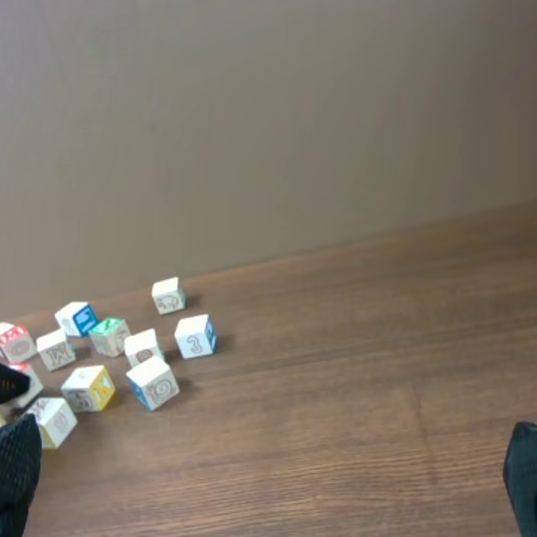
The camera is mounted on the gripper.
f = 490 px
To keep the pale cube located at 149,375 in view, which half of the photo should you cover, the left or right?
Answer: Right
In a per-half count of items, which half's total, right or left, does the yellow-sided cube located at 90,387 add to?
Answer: Left
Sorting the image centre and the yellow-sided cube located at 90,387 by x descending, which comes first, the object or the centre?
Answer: The centre
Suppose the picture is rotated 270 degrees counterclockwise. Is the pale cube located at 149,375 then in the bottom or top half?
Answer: Top
